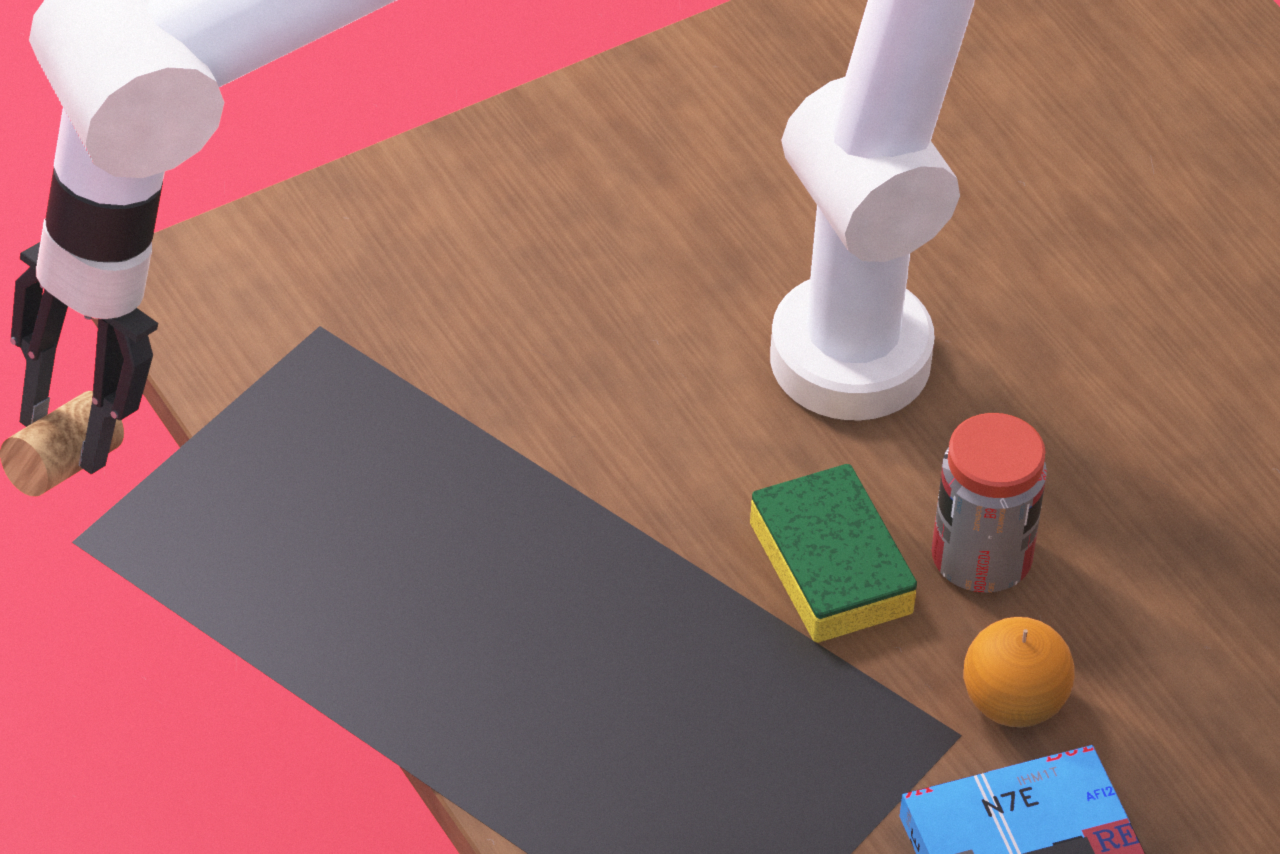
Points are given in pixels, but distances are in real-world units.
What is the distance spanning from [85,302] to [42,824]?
1.057m

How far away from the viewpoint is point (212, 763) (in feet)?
11.527

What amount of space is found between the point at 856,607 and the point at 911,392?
0.631ft

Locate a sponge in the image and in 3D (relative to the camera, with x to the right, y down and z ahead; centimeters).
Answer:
[833, 552], at (12.1, 7.8, 275.8)

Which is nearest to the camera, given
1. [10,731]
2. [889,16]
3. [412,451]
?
[889,16]

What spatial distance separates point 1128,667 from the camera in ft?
9.011

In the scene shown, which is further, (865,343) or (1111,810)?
(865,343)

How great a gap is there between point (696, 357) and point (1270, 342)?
14.99 inches

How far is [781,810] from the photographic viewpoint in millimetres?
2668

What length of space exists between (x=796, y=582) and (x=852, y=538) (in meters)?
0.047

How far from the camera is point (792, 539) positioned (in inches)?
108.81

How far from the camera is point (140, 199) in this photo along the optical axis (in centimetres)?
245.6

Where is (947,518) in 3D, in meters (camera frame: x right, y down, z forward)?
(0.191, 0.057, 2.742)

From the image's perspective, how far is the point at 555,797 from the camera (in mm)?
2669

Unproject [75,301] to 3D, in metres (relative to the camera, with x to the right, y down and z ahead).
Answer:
(-0.319, -0.071, 2.501)

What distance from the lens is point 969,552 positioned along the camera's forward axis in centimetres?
274.7

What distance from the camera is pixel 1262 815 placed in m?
2.677

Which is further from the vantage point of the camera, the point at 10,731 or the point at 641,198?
the point at 10,731
